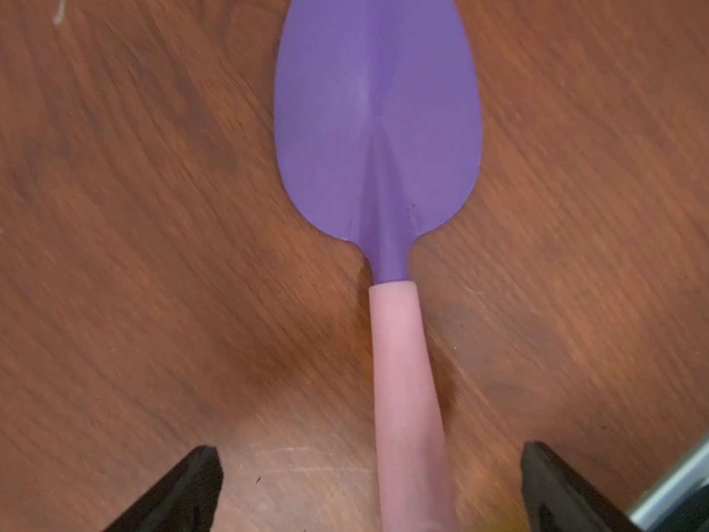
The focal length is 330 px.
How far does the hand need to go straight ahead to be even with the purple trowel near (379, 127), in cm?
7.0 centimeters
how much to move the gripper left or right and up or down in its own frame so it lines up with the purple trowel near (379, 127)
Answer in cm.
right: 0.1 centimeters / up: 7.9 centimeters
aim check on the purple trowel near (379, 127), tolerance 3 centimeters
no
